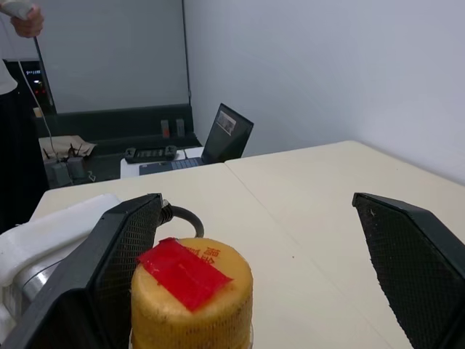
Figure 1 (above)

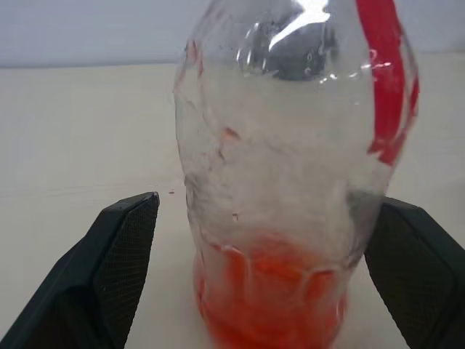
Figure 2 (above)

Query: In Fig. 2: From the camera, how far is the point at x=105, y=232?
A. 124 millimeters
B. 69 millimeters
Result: B
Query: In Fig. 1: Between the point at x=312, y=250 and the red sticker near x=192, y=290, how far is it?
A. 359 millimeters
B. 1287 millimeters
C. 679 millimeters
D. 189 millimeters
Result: A
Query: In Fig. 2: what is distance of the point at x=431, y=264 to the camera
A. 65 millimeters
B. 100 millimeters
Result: A
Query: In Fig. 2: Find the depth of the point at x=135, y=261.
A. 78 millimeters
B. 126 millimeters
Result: A
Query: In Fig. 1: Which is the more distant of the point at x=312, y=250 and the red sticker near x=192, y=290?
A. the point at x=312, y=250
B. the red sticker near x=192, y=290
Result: A
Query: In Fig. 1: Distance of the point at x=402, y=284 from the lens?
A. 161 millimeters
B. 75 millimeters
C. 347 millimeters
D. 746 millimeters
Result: B
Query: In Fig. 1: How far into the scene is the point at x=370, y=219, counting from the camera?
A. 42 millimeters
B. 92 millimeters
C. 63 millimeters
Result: B
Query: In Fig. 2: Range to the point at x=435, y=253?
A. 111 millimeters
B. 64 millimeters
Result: B
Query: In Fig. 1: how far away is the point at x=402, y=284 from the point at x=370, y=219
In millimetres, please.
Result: 23 millimeters
